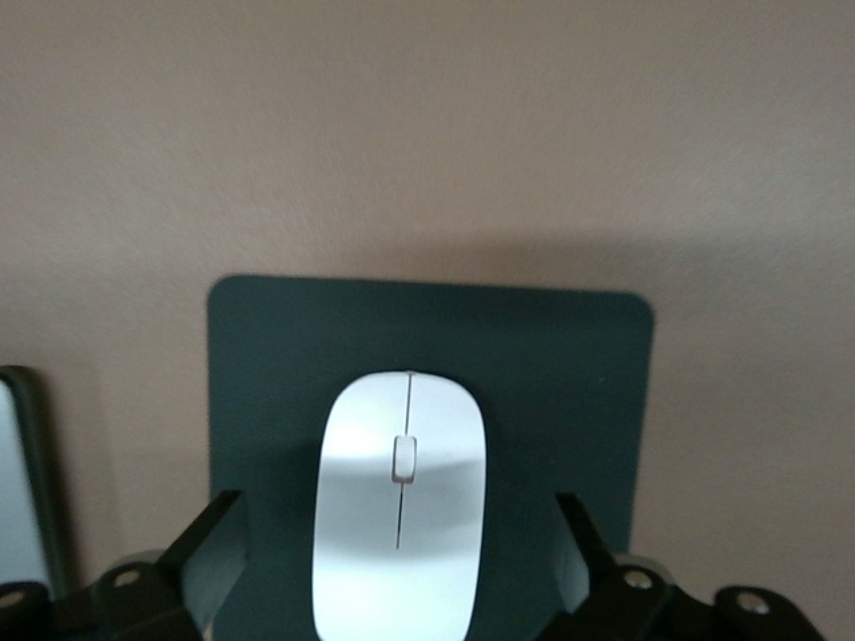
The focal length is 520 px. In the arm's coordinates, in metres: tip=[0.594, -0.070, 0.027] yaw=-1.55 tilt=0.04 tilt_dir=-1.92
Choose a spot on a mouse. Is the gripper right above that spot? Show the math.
Mouse: at (402, 501)
Going straight down, the gripper lands at: (400, 508)
Error right in the image ≈ 0.000 m
Error up in the image ≈ 0.003 m
Image right, in the arm's axes = (cos(yaw), sin(yaw)) = (cos(-1.55), sin(-1.55)) = (0.021, -1.000)
Image up, in the arm's axes = (-sin(yaw), cos(yaw)) = (1.000, 0.021)
Move = error right × image right + error up × image up = 0.000 × (0.021, -1.000) + 0.003 × (1.000, 0.021) = (0.003, 0.000) m
New position = tip + move = (0.594, -0.070) + (0.003, 0.000) = (0.597, -0.070) m
Length of the move = √(0.003² + 0.000²) = 0.003 m
Lined up (within 0.02 m)? 0.003 < 0.02, so yes
